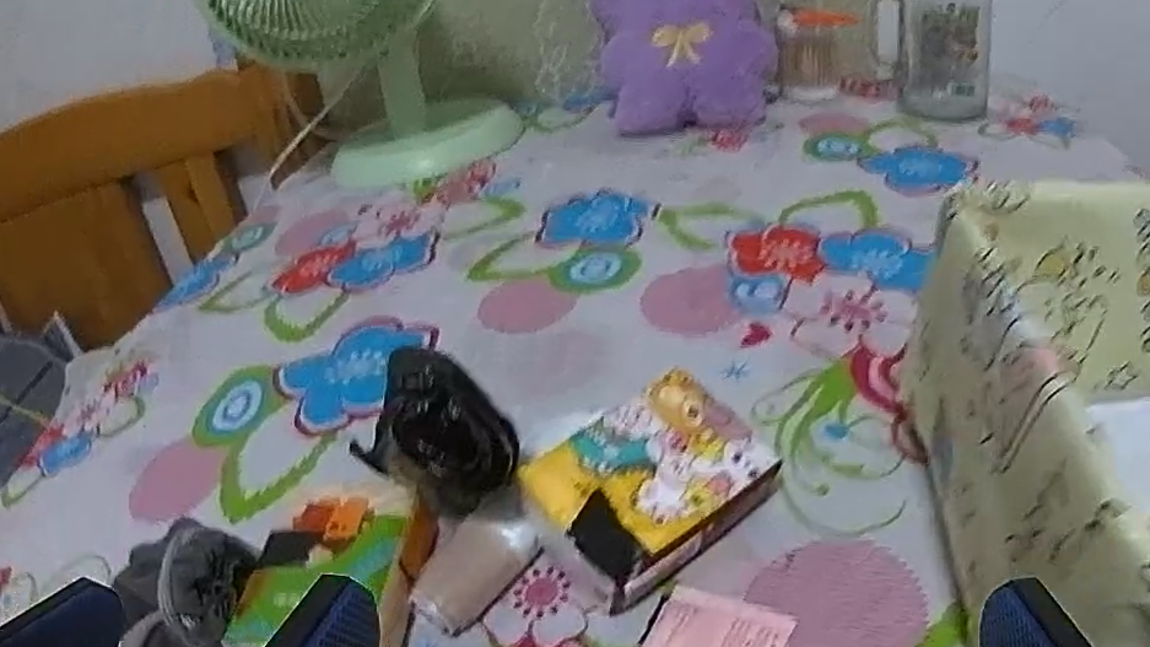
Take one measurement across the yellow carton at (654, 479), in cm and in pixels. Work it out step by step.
Actual size ≈ 5.3 cm
Opposite edges: (604, 414), (707, 546)
Apparent size = √((707 − 604)² + (546 − 414)²) = 167 px
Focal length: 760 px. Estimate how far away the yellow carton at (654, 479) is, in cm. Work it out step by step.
Distance from the camera = focal length × actual size ÷ apparent size = 760 × 5.3 ÷ 167 = 24.1 cm
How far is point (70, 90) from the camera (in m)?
0.650
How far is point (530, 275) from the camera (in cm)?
40.3
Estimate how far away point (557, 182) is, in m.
0.513
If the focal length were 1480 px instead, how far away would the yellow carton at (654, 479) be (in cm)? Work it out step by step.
Distance from the camera = focal length × actual size ÷ apparent size = 1480 × 5.3 ÷ 167 = 47.0 cm
